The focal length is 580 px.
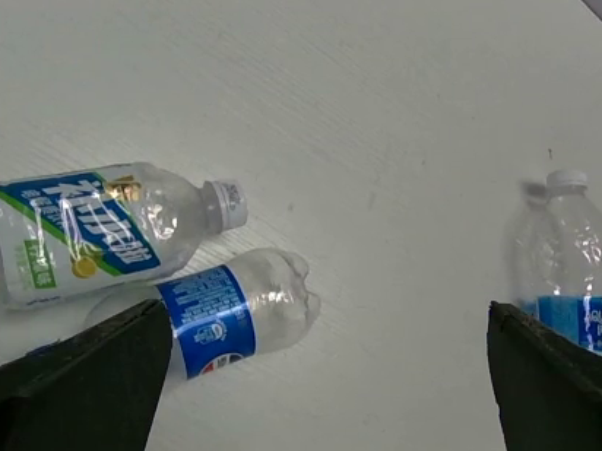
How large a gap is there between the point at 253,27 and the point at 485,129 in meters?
0.209

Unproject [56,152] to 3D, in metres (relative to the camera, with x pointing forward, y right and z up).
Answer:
(0.351, -0.143, 0.043)

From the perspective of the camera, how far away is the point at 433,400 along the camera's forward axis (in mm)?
420

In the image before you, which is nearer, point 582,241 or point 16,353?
point 16,353

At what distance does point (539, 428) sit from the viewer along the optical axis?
0.104m

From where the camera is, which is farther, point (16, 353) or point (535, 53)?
point (535, 53)

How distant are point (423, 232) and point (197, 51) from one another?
208 mm

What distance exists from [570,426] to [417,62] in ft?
1.347

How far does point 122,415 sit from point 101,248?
18.4 centimetres

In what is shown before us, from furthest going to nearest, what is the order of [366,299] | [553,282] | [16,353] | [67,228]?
[553,282]
[366,299]
[16,353]
[67,228]

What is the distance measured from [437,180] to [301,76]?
0.438 ft

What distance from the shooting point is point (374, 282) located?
1.371 feet

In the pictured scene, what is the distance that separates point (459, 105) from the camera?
1.551 ft

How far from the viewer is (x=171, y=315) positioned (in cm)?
30.6

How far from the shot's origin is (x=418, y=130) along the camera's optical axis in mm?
453

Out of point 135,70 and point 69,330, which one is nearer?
point 69,330

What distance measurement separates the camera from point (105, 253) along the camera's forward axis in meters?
0.292

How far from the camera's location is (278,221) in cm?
39.7

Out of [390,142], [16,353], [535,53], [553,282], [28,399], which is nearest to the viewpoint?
[28,399]

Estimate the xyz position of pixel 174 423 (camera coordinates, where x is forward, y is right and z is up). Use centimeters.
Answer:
(35.1, -7.7, -12.1)

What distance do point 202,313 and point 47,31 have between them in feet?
0.648

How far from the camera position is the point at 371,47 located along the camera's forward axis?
0.448m

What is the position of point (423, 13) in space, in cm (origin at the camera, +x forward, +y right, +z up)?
(47.2, 10.1, 17.4)
